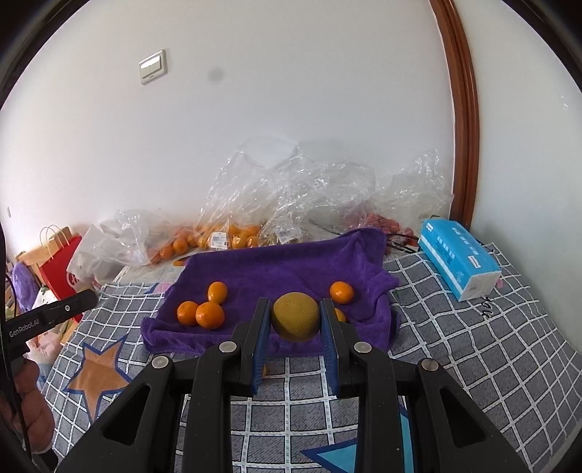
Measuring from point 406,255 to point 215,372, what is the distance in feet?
1.289

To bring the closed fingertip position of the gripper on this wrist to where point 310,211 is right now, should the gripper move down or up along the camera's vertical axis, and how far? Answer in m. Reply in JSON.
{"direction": "up", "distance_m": 0.106}

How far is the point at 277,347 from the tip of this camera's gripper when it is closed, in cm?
14.8

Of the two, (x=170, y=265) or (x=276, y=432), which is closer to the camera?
(x=276, y=432)

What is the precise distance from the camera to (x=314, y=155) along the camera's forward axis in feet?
1.625

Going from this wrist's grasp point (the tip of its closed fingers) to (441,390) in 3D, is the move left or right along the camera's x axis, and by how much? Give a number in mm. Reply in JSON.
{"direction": "right", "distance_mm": 45}

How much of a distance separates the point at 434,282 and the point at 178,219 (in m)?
0.635

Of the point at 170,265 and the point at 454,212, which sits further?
the point at 454,212

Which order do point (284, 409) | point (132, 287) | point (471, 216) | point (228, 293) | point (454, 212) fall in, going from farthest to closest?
point (454, 212) → point (471, 216) → point (132, 287) → point (228, 293) → point (284, 409)

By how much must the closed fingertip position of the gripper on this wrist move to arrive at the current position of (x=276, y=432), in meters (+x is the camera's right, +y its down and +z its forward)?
(-0.020, 0.151, 0.043)

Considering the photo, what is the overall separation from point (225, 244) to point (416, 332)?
40.9 cm

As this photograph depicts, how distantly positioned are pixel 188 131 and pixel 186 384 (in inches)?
22.70

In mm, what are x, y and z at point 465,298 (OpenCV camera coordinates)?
(259, 77, 264)

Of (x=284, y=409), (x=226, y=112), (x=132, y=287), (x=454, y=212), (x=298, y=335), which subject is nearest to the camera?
(x=298, y=335)

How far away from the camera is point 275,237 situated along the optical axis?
0.459 meters

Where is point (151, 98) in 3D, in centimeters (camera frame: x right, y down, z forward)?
(-38.4, -40.1, 40.5)

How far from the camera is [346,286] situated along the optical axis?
0.309m

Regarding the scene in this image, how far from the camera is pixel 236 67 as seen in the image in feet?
1.266

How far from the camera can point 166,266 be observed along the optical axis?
1.554 feet

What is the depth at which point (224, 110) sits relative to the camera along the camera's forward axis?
1.452 feet

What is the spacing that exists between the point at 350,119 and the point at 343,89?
78 mm

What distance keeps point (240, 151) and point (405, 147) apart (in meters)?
0.392

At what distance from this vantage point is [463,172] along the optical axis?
1.490 feet

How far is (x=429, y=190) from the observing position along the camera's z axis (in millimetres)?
418

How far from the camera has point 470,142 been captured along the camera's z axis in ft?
1.318

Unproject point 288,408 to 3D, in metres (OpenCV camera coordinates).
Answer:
(-0.007, 0.172, 0.197)

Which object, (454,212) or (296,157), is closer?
(296,157)
